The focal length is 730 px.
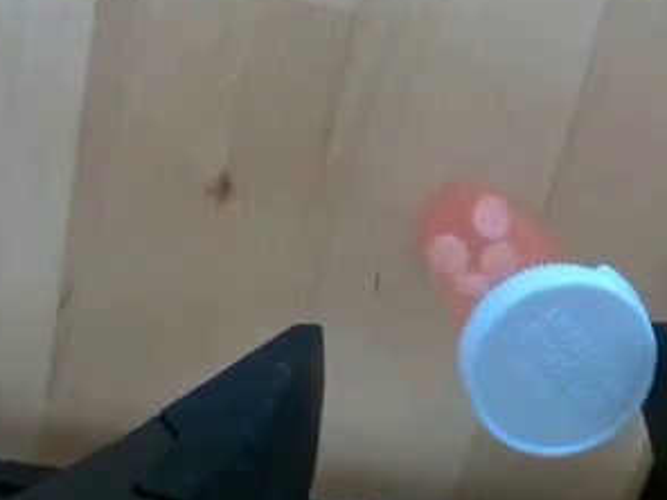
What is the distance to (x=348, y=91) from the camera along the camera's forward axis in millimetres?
142

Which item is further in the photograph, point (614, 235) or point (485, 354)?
point (614, 235)

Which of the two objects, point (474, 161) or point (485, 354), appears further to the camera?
point (474, 161)

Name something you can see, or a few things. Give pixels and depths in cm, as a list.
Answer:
- white cap (555, 356): 8.9 cm

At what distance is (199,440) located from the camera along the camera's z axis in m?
0.070

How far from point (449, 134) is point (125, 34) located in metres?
0.064

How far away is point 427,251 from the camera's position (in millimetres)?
153

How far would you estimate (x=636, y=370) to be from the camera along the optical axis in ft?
0.295

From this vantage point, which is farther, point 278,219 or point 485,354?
point 278,219

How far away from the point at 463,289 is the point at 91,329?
0.247 feet

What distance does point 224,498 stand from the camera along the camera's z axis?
0.067 m

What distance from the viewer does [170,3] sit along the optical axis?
0.441 ft

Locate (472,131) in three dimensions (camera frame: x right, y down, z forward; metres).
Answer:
(0.029, -0.024, 0.147)

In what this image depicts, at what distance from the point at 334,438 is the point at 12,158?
0.286 feet

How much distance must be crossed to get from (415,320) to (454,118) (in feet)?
0.146

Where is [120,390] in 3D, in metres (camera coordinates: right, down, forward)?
(-0.043, 0.029, 0.156)

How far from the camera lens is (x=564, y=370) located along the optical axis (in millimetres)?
90

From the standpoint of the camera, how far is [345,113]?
14.4cm
